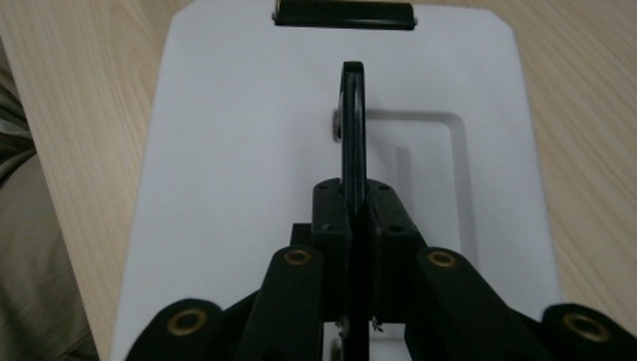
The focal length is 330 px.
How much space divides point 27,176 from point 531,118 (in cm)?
38.1

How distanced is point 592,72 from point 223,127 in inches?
8.34

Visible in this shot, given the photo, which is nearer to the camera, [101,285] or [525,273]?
[525,273]

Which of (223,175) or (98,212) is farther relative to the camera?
(98,212)

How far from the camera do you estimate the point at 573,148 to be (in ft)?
0.583

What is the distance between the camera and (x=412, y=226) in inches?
3.10

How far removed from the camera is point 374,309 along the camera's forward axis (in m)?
0.079

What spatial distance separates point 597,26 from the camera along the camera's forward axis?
0.645 feet

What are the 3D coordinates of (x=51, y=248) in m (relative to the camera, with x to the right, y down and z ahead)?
(-0.209, 0.053, 0.254)

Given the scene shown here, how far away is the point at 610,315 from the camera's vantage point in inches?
6.14

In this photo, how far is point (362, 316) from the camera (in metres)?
0.085

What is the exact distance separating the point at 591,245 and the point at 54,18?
337 millimetres

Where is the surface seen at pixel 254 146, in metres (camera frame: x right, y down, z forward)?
(-0.030, -0.016, 0.154)

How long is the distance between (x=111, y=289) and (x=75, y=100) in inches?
4.46

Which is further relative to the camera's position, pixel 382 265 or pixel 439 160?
pixel 439 160

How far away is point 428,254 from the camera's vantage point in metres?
0.073

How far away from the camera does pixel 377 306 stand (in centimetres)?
7.8
